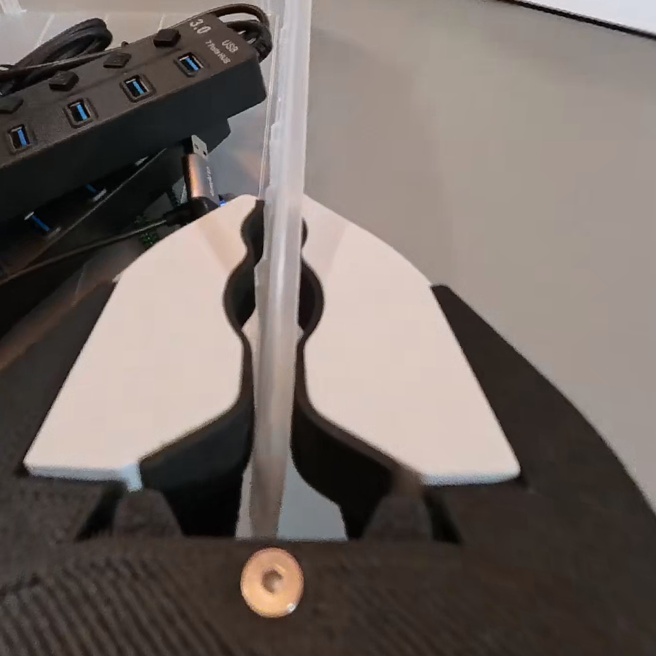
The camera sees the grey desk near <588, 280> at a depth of 212mm.
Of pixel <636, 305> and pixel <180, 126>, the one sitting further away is pixel <636, 305>.
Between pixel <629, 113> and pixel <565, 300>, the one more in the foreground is pixel <565, 300>.
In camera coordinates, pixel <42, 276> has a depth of 169mm.
